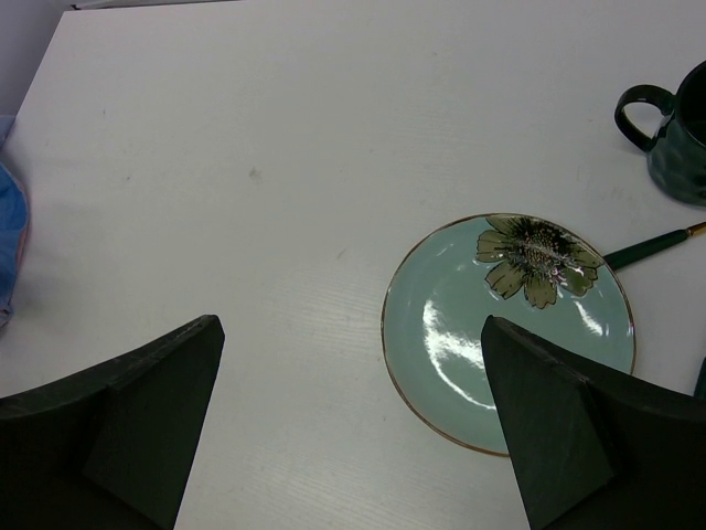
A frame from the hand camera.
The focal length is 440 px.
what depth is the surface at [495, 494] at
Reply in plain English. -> The surface at [495, 494] sits about 13.3 inches away.
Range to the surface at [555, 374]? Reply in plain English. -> 3.7 inches, roughly.
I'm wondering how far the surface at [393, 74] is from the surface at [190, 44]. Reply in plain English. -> I'd say 12.4 inches.
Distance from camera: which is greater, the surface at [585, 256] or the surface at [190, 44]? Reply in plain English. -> I'd go with the surface at [190, 44].
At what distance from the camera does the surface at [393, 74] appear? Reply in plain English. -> That's 19.1 inches.
